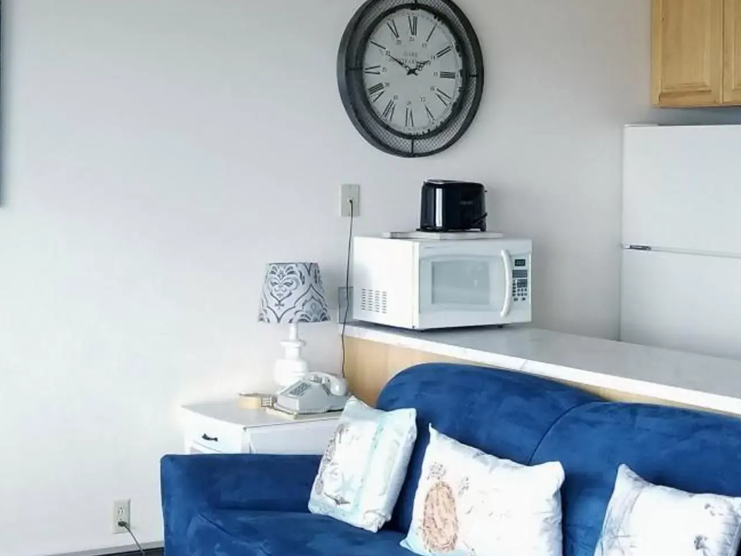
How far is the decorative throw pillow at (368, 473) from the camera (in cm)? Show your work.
Opposite edges: (404, 408), (365, 530)
Actual size across the line of sight ≈ 35.0 cm
Size in the image = √((404 - 365)² + (530 - 408)²) = 128 px
Focal length ≈ 1410 px
Depth = focal length · actual size / size in the image = 1410 · 35.0 / 128 = 385.5 cm
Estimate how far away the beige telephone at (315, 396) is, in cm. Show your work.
Opposite edges: (272, 403), (349, 396)
Actual size across the line of sight ≈ 25.2 cm
Size in the image = √((349 - 272)² + (403 - 396)²) = 77 px
Depth = focal length · actual size / size in the image = 1410 · 25.2 / 77 = 461.5 cm
